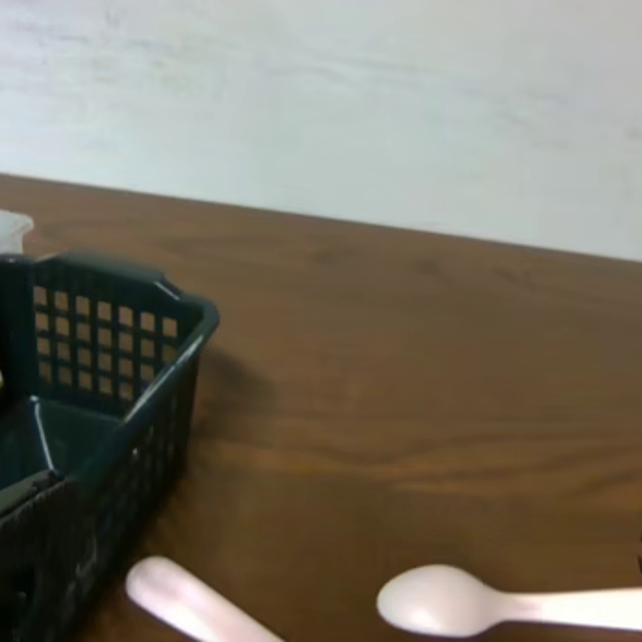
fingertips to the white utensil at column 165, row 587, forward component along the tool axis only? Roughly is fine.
110 mm

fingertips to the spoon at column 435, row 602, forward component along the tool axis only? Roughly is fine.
113 mm

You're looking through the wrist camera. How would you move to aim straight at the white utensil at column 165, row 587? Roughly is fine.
84 mm to the left, 145 mm down

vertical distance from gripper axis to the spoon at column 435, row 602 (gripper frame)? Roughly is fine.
155 mm down

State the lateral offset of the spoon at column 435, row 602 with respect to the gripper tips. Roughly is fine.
33 mm to the right

